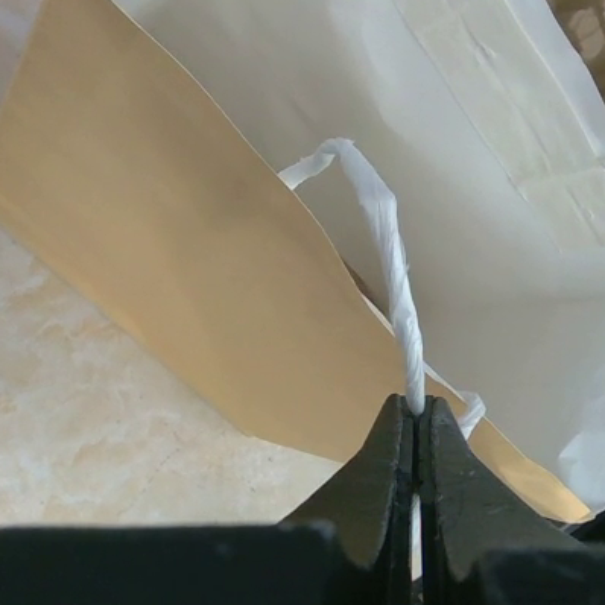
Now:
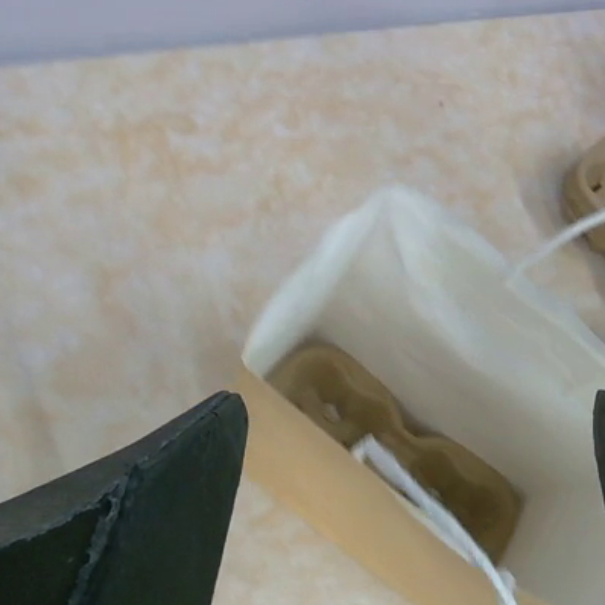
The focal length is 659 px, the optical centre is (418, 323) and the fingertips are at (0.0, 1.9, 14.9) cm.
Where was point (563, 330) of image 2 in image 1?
[556, 86]
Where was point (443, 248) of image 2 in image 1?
out of view
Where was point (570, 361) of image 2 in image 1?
[546, 136]
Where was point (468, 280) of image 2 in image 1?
out of view
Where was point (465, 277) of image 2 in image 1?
out of view
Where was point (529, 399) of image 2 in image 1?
[459, 184]
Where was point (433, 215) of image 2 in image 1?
out of view
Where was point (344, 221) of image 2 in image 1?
out of view
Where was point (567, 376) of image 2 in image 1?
[529, 159]
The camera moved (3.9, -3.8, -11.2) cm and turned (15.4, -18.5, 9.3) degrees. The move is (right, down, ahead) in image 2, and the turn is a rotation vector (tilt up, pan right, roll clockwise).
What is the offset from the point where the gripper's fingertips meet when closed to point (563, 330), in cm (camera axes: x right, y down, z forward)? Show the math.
Same point in image 1: (556, 86)
Lens distortion: small
With the camera's turn undone = (556, 86) rotated by (-15.4, 18.5, -9.3) degrees = (755, 220)
Disparity in x = 755 - 563 = 192 px
Pixels from centre = 755 - 418 = 337 px
Depth = (focal length * move right - pixels from centre * move ahead) / disparity = (659 * 3.9 - 337 * (-11.2)) / 192 = (2570.1 - (-3774.4)) / 192 = 6344.5 / 192 = 33.0 cm
Right of the camera = (x - centre x) * depth / focal length = (563 - 418) * 33.0 / 659 = 7.3 cm
Down from the camera = (y - centre y) * depth / focal length = (330 - 323) * 33.0 / 659 = 0.4 cm
From the fingertips = (right, down, depth) - fingertips = (7.3, 0.4, 33.0) - (0.0, 1.9, 14.9) = (7.3, -1.5, 18.1) cm
Between the fingers? no
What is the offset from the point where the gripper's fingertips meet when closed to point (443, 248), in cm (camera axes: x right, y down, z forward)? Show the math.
Same point in image 1: out of view, so can't triangulate
Depth by eye ≈ 33.6 cm
Right of the camera = (x - centre x) * depth / focal length = (443 - 418) * 33.6 / 659 = 1.3 cm
Down from the camera = (y - centre y) * depth / focal length = (248 - 323) * 33.6 / 659 = -3.8 cm
From the fingertips = (right, down, depth) - fingertips = (1.3, -3.8, 33.6) - (0.0, 1.9, 14.9) = (1.3, -5.7, 18.7) cm
Between the fingers? no
